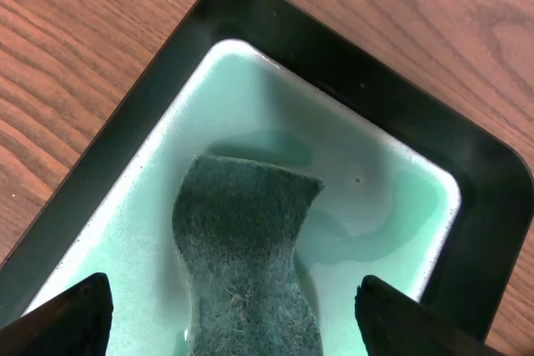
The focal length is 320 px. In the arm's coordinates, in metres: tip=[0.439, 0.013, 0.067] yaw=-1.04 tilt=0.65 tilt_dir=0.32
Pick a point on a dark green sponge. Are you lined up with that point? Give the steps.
Dark green sponge: pixel (247, 248)
Where the gripper would land if lowered straight down: (217, 275)
Offset right in the image ≈ 0.012 m
Offset up in the image ≈ 0.010 m
Image right, in the arm's axes = (cos(yaw), sin(yaw)) = (cos(-1.04), sin(-1.04)) = (0.506, -0.862)
Image up, in the arm's axes = (-sin(yaw), cos(yaw)) = (0.862, 0.506)
Move = offset right × image right + offset up × image up = 0.012 × (0.506, -0.862) + 0.010 × (0.862, 0.506) = (0.015, -0.005) m
New position = tip + move = (0.439, 0.013) + (0.015, -0.005) = (0.454, 0.008) m
Length of the move = √(0.015² + (-0.005)²) = 0.016 m
Lined up (within 0.02 m)? 0.016 < 0.02, so yes
